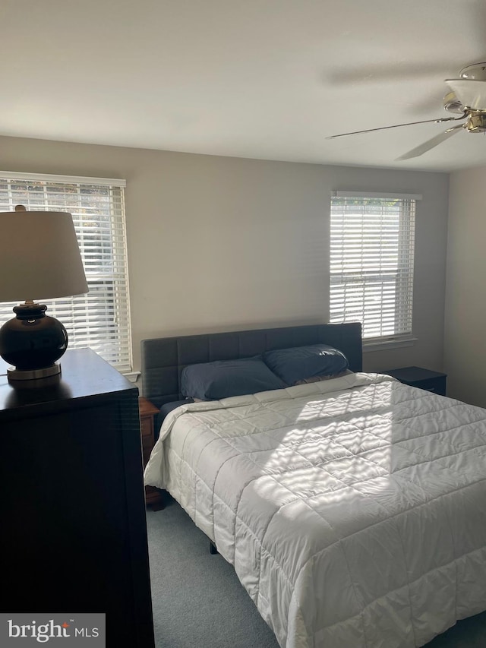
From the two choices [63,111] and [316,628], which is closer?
[316,628]

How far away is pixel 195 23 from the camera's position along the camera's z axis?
5.20ft

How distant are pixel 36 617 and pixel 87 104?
7.19 feet

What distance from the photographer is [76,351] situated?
1.72 metres

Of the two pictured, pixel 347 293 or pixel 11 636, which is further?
pixel 347 293

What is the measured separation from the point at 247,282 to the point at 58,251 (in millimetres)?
2561

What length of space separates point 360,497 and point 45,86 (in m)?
2.23

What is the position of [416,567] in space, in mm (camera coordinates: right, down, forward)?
(649, 908, 1758)

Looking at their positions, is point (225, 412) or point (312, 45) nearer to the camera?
point (312, 45)

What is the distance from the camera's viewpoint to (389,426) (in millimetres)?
2693

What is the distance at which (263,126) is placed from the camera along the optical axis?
2.82 meters

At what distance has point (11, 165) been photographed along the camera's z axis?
9.63 feet

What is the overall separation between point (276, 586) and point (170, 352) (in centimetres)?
198

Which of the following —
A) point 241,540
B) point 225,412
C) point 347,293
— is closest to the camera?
point 241,540

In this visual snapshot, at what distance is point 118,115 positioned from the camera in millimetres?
2539

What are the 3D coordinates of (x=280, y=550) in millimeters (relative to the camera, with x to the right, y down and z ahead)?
(140, 842, 1749)

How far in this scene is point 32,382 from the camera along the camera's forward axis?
1324mm

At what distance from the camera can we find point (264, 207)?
382cm

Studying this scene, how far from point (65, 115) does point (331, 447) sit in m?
2.25

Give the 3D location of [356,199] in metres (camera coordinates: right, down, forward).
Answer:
(1.03, -1.13, 4.25)

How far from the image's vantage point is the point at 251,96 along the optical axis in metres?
2.30

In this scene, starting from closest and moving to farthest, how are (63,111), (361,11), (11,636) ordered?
(11,636), (361,11), (63,111)

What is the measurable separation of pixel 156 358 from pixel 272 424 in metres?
1.09
